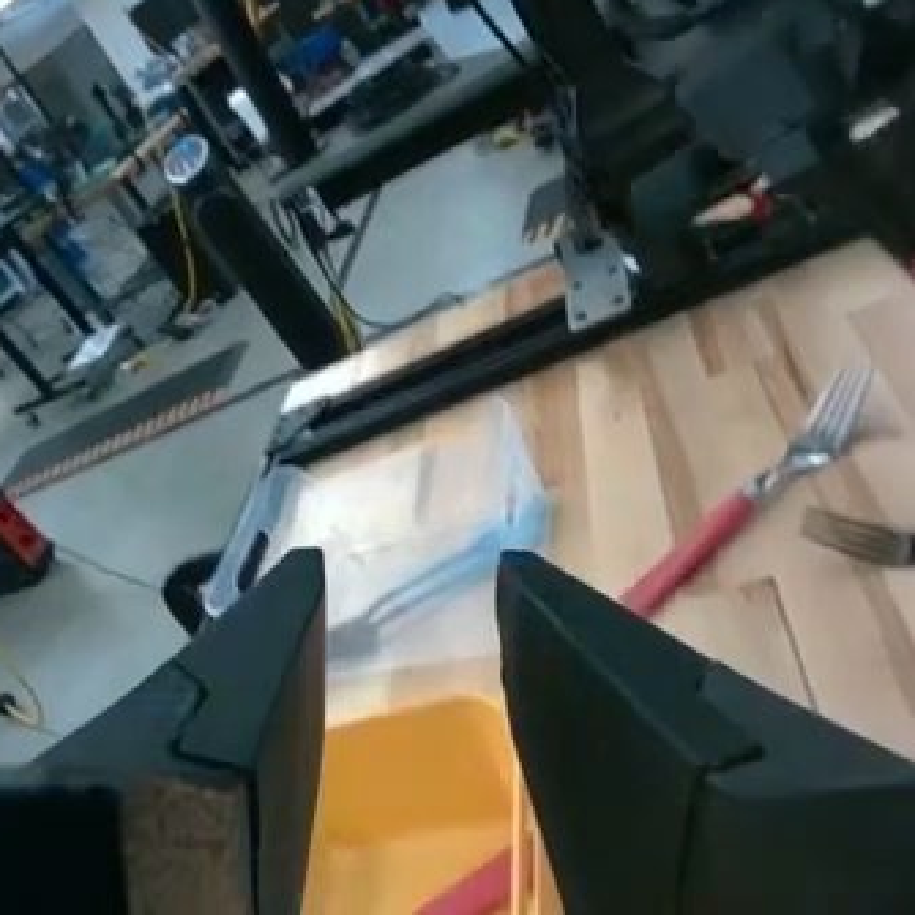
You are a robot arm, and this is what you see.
Of the red handle @ (673, 569) or the fork @ (820, 441), which would a left-moving sweep hit last?
a: the fork
b: the red handle
=> b: the red handle
In image pixels, stepping by dx = x of the red handle @ (673, 569) minus x of the fork @ (820, 441) moves you which way, left or right?
a: left
b: right
=> a: left
